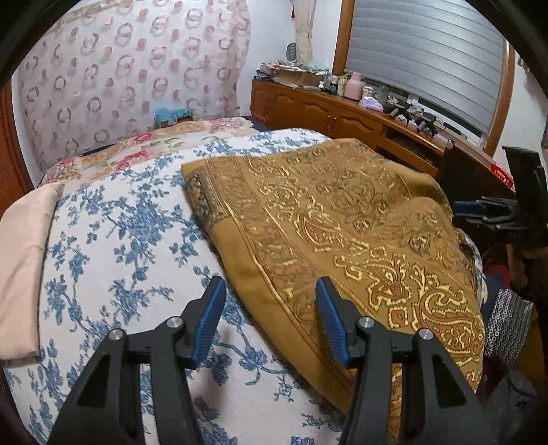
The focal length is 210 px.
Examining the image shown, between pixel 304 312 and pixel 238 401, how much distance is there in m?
0.077

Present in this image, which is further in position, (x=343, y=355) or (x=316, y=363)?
(x=316, y=363)

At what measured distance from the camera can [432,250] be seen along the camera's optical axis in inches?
5.96

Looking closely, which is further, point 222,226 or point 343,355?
point 222,226

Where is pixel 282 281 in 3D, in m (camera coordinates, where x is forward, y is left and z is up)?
(0.145, -0.008, -0.038)

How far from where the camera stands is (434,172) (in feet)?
2.884

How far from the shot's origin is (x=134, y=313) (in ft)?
0.433

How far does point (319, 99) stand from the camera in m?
1.334

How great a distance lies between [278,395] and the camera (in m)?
0.106

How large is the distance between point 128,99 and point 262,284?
6.665 feet

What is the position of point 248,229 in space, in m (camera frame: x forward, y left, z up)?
(0.179, 0.019, -0.001)

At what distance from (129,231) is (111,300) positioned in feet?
0.272

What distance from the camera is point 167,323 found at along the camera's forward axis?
0.071 m

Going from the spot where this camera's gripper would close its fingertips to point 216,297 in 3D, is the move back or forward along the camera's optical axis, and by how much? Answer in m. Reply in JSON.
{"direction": "back", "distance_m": 0.029}

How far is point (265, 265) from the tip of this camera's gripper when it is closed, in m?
0.025

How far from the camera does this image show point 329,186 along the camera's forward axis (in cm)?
25.9

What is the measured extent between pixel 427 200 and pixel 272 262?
22.6 centimetres

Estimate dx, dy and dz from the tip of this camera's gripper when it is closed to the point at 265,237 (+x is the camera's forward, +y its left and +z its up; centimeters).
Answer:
(4.7, 0.4, 2.6)

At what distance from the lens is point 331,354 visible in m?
0.107

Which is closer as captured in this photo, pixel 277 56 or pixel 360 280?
pixel 360 280

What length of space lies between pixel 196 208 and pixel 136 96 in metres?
1.922

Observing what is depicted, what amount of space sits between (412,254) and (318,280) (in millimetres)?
104

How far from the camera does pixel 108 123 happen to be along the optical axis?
4.133 feet

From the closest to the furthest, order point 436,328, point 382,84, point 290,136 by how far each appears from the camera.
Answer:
point 436,328 < point 290,136 < point 382,84

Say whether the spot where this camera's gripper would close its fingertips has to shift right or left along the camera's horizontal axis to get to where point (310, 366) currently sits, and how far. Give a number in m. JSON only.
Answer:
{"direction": "right", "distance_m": 0.024}

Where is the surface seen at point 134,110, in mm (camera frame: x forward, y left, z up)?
(1363, 1221, 1046)

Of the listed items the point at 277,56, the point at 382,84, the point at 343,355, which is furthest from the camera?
the point at 277,56
